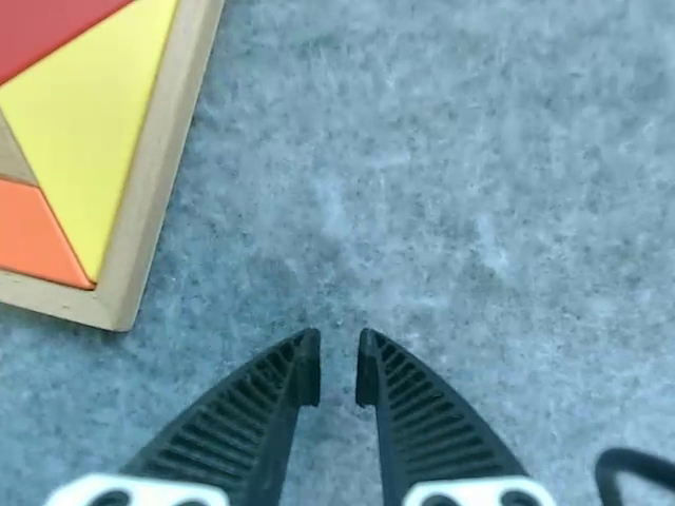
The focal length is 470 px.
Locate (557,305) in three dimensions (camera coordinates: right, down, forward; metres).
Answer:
(0.058, 0.014, 0.132)

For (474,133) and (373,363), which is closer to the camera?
(373,363)

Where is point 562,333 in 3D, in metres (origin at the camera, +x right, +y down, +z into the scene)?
(0.059, 0.022, 0.131)

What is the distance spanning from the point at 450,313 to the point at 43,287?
0.380 ft

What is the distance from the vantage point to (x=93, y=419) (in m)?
0.138

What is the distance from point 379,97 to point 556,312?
0.264ft

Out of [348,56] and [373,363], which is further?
[348,56]

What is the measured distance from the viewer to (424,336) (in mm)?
134

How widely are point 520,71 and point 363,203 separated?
6.1 centimetres

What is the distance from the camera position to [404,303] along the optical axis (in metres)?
0.135

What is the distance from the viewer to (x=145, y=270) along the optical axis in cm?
13.9

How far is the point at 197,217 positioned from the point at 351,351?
0.061 metres

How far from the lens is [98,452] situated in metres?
0.136

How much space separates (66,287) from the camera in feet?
0.445

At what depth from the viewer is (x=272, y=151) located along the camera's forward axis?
14.4 centimetres

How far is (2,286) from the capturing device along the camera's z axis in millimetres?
137

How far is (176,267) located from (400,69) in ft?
0.294

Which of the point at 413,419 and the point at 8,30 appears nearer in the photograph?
the point at 413,419

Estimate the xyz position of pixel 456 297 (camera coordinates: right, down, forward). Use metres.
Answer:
(0.030, 0.013, 0.134)

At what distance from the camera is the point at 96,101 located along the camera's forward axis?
5.57 inches
